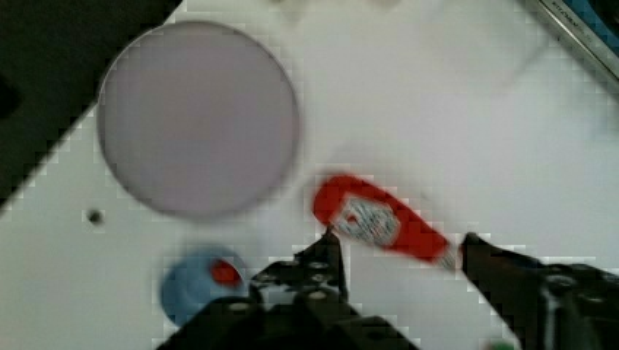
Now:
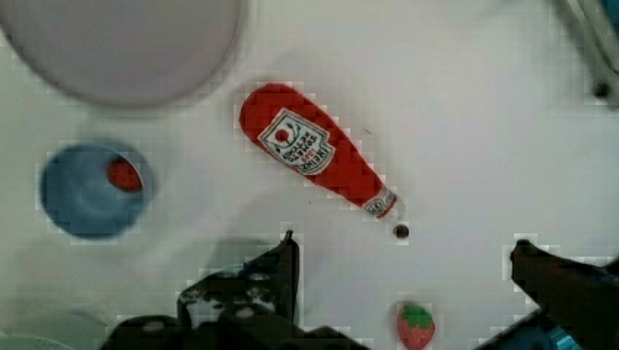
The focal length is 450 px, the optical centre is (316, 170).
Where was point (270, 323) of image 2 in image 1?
on the gripper
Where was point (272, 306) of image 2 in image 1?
on the gripper
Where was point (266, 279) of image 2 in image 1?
on the gripper
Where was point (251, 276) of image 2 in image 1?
on the gripper
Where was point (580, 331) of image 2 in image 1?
on the gripper
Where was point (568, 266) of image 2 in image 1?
on the gripper
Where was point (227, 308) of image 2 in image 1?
on the gripper
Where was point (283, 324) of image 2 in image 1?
on the gripper
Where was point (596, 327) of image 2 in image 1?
on the gripper
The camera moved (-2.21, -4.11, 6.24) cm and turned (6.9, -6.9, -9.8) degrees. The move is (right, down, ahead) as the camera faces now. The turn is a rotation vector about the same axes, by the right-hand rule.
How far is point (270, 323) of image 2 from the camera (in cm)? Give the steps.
Same point in image 1: it moves with the camera, so can't triangulate
Depth ≈ 9.7 cm
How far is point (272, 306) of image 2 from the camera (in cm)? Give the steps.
Same point in image 1: it moves with the camera, so can't triangulate
Depth ≈ 10.8 cm
